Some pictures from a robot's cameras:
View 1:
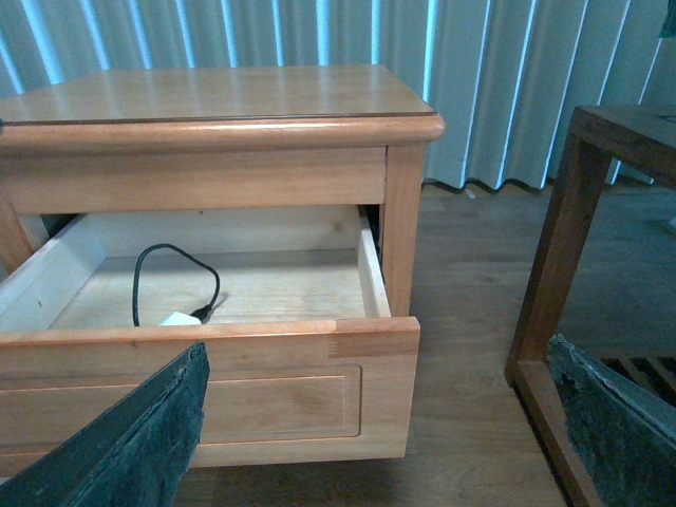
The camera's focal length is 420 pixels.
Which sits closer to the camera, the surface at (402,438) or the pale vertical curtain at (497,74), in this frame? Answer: the surface at (402,438)
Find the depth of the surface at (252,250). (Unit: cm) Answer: about 55.5cm
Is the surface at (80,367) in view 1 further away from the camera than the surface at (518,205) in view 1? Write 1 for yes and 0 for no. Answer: 0
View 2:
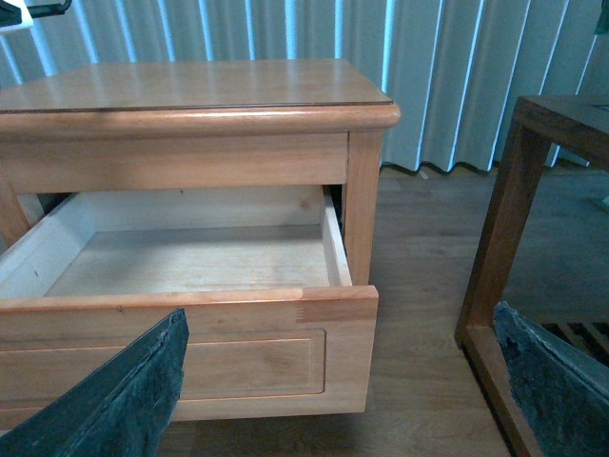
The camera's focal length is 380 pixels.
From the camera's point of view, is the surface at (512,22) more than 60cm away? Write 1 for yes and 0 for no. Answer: 1
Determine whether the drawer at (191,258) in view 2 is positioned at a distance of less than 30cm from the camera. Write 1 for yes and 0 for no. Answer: 0
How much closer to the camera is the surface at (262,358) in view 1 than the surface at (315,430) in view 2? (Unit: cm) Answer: 31.9cm
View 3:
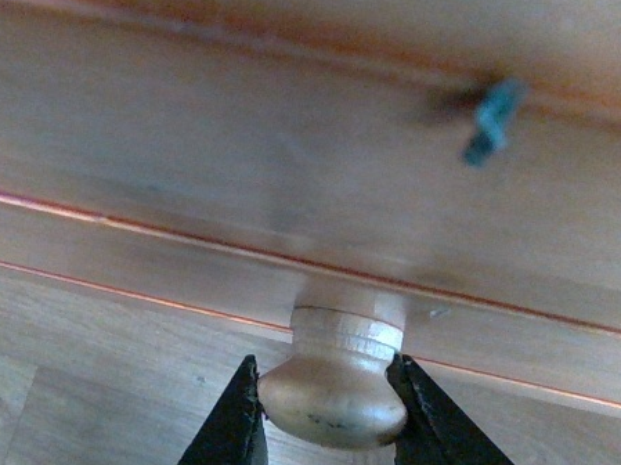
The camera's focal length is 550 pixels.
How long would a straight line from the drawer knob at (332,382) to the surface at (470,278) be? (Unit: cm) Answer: about 2.5cm
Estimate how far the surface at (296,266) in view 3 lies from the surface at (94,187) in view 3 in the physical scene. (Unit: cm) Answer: about 3.1cm
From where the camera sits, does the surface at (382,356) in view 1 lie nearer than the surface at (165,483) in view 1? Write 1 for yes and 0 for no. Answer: 0
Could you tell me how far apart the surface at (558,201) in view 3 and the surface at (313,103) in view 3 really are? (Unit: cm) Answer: about 3.0cm
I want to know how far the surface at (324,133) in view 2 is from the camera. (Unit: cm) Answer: about 39.8cm
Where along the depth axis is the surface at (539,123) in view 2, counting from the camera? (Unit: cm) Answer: about 47.3cm
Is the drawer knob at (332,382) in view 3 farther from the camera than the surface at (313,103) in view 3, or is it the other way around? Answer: the drawer knob at (332,382) in view 3
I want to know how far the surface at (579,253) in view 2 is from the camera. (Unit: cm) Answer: about 101.2cm
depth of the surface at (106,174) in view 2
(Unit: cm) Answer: about 41.1cm
